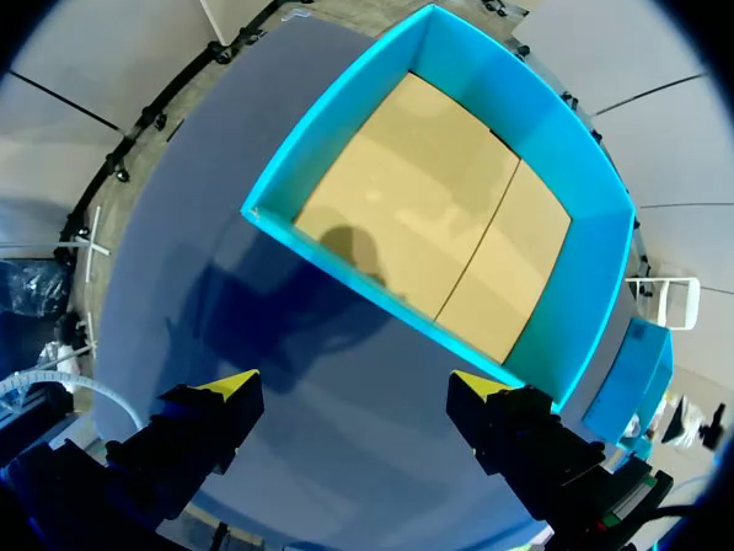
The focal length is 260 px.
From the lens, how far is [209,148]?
269 millimetres

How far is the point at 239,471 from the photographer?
31.3 centimetres

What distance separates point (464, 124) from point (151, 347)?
561 millimetres

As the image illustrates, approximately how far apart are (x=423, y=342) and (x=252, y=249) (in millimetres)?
245

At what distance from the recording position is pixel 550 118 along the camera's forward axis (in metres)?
0.212

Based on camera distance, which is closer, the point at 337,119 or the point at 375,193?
the point at 337,119

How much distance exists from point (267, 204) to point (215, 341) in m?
0.220

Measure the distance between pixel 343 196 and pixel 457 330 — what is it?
0.225 metres

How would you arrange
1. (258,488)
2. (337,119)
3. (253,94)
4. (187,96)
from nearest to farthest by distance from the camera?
1. (337,119)
2. (253,94)
3. (258,488)
4. (187,96)

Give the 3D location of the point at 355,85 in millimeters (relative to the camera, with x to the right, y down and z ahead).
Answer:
(-8, -159, 175)

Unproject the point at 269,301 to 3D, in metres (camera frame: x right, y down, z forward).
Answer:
(-0.117, 0.032, 0.298)

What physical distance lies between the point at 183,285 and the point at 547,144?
0.520 m

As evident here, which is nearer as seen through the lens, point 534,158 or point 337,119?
point 337,119

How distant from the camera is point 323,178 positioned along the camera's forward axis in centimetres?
29.0

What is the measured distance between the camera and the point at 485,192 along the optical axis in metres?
0.316

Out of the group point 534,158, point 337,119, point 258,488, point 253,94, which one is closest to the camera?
point 337,119

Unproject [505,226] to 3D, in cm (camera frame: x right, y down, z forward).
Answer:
(19.5, -6.8, 32.4)

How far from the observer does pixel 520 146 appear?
0.296m

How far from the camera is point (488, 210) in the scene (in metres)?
0.319

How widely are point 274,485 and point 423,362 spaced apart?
34.2 centimetres

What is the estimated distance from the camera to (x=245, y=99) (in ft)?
0.877

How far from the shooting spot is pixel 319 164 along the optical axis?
0.242 meters
